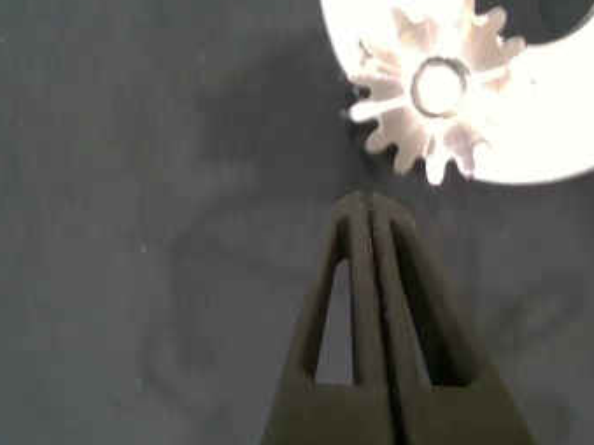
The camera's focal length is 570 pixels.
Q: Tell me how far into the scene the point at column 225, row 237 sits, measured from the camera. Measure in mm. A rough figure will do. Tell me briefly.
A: Estimated at 194 millimetres.
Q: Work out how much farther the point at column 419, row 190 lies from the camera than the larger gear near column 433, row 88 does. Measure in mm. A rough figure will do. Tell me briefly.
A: Around 38 millimetres deeper.
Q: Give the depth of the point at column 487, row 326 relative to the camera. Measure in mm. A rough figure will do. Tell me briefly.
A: Roughly 208 millimetres.
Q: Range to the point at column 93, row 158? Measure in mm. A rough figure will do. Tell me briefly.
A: 185 millimetres, roughly.
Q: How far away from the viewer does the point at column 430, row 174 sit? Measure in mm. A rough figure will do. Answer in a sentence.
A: That's 164 millimetres.
